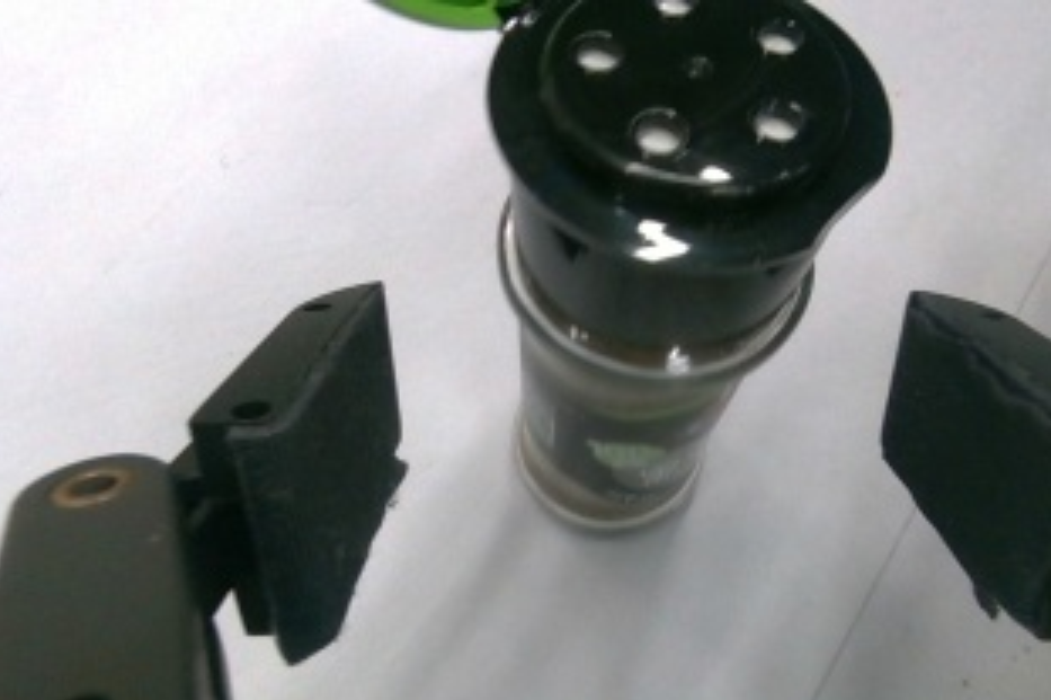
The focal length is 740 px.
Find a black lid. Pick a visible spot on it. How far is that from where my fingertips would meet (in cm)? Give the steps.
Where the fingertips would meet: at (630, 374), depth: about 10.8 cm
Black lid: at (691, 113), depth: about 7.1 cm
Forward = object depth - fingertip depth = 7.1 - 10.8 = -3.7 cm
Right of the fingertips: about 0.4 cm
Down from the fingertips: about -2.4 cm
Total distance = sqrt(forward^2 + right^2 + down^2) = sqrt((-3.7)^2 + 0.4^2 + (-2.4)^2) = 4.4 cm
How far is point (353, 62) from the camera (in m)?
0.21
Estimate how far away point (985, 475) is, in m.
0.09
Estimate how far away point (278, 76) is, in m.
0.21
